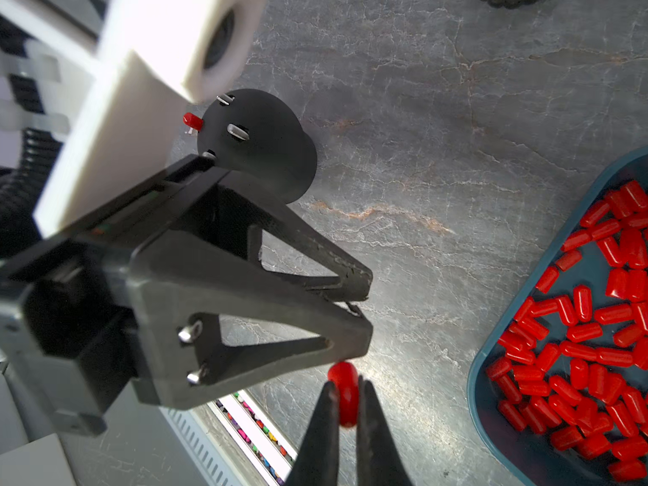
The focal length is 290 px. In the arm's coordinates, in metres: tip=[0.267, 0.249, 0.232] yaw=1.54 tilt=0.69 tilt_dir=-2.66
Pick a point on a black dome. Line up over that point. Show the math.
Black dome: pixel (270, 158)
Spot straight below the gripper: (345, 400)
Error right in the image ≈ -0.134 m
Error up in the image ≈ 0.147 m
Image right, in the arm's axes = (cos(yaw), sin(yaw)) = (cos(1.54), sin(1.54)) = (0.031, 1.000)
Image up, in the arm's axes = (-sin(yaw), cos(yaw)) = (-1.000, 0.031)
Move = error right · image right + error up · image up = -0.134 · (0.031, 1.000) + 0.147 · (-1.000, 0.031) = (-0.151, -0.129) m
Target = tip + move = (0.267, 0.249) + (-0.151, -0.129) = (0.116, 0.120) m
Length of the move = √((-0.151)² + (-0.129)²) = 0.199 m
Lined up before the move (within 0.02 m)? 0.199 ≥ 0.02, so no
